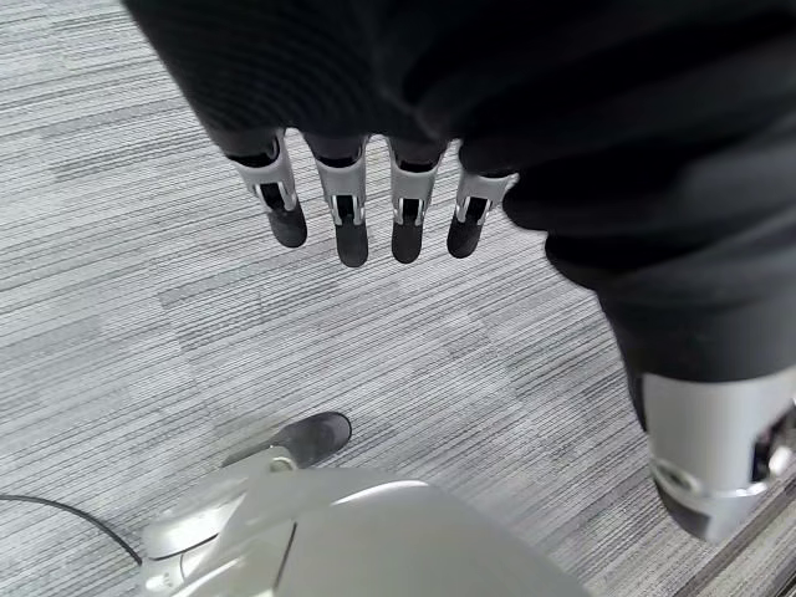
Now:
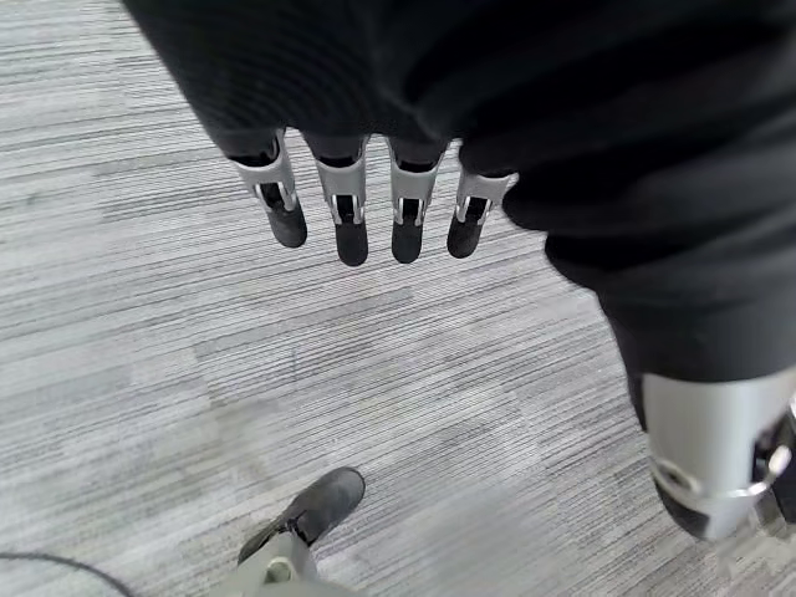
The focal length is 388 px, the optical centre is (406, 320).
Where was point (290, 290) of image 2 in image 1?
[250, 236]
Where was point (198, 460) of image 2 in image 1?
[175, 401]
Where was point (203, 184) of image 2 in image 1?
[151, 138]
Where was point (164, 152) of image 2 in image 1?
[109, 110]
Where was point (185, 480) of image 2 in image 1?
[165, 420]
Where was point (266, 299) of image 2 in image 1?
[226, 245]
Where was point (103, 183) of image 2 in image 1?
[52, 144]
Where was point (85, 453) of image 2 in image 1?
[63, 401]
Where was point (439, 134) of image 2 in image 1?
on the gripper
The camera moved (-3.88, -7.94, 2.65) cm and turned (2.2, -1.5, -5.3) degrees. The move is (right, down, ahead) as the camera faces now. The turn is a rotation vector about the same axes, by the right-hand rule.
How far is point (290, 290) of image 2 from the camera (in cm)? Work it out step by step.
Same point in image 1: (250, 236)
Lens distortion: small
With the camera's turn undone = (250, 236) rotated by (-2.2, 1.5, 5.3) degrees = (270, 239)
Parallax in y = 239 - 290 = -51 px
Pixels from centre = 239 - 320 = -81 px
Depth = (focal length · move down - pixels from centre · move ahead) / parallax = (388 · (-7.94) - (-81) · 2.65) / (-51) = (-3080.72 - (-214.65)) / (-51) = -2866.07 / (-51) = 56.2 cm
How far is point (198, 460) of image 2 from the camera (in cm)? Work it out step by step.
Same point in image 1: (175, 401)
Lens distortion: small
With the camera's turn undone = (175, 401) rotated by (-2.2, 1.5, 5.3) degrees = (180, 394)
Parallax in y = 394 - 460 = -66 px
Pixels from centre = 394 - 320 = 74 px
Depth = (focal length · move down - pixels from centre · move ahead) / parallax = (388 · (-7.94) - 74 · 2.65) / (-66) = (-3080.72 - 196.1) / (-66) = -3276.82 / (-66) = 49.6 cm
